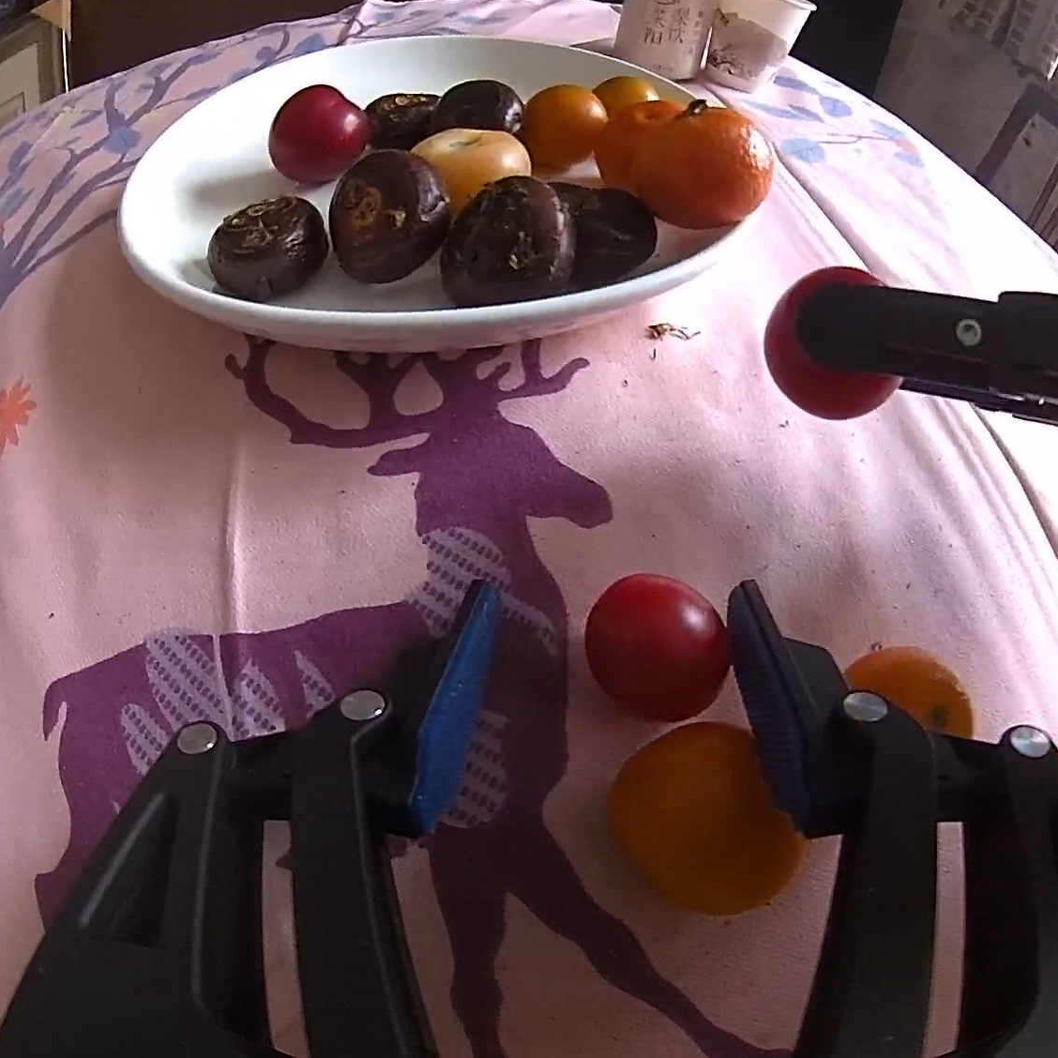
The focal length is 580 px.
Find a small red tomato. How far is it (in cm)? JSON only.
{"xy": [656, 641], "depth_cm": 10.4}
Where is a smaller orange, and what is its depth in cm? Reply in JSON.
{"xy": [911, 679], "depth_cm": 10.2}
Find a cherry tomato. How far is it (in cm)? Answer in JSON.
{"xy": [317, 132], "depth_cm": 17.1}
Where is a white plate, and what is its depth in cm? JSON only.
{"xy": [207, 166], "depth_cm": 17.8}
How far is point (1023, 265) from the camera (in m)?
0.28
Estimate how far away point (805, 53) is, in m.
1.07
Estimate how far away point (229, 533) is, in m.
0.12
